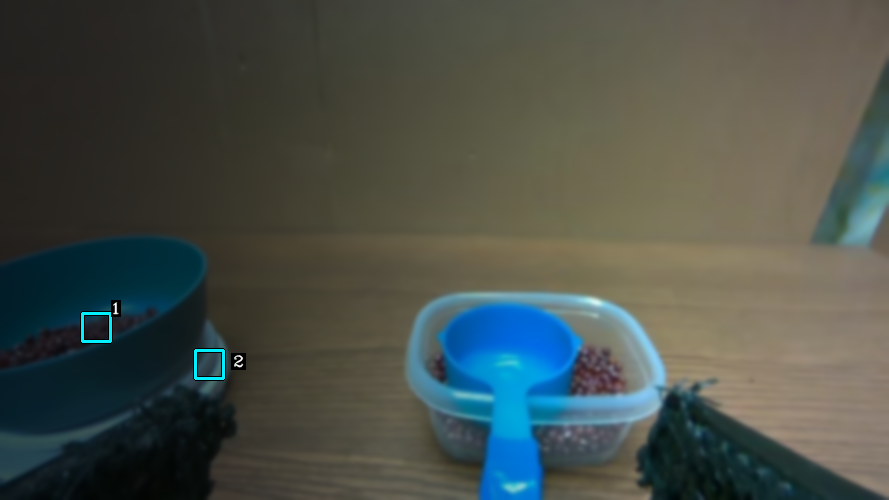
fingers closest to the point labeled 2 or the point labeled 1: the point labeled 2
